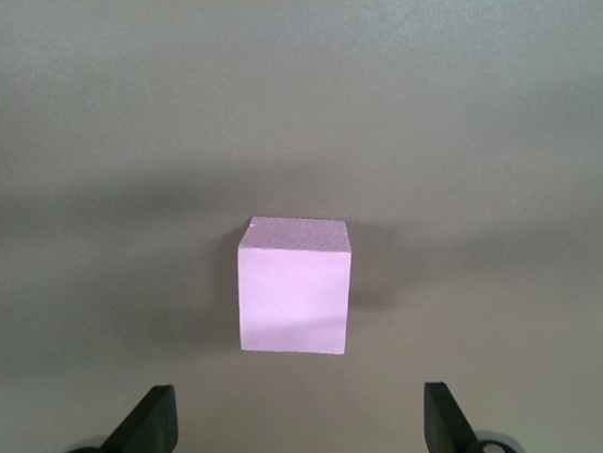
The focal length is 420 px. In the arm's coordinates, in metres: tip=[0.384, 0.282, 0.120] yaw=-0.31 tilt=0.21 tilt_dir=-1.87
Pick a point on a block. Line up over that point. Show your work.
Block: at (295, 284)
Where the gripper would land: (306, 315)
Error right in the image ≈ -0.005 m
Error up in the image ≈ 0.017 m
Image right, in the arm's axes = (cos(yaw), sin(yaw)) = (cos(-0.31), sin(-0.31)) = (0.952, -0.305)
Image up, in the arm's axes = (-sin(yaw), cos(yaw)) = (0.305, 0.952)
Move = error right × image right + error up × image up = -0.005 × (0.952, -0.305) + 0.017 × (0.305, 0.952) = (0.000, 0.018) m
Goal = tip + move = (0.384, 0.282) + (0.000, 0.018) = (0.384, 0.300) m
Distance to move = √(0.000² + 0.018²) = 0.018 m
Lined up to begin with (within 0.02 m)? 0.018 < 0.02, so yes
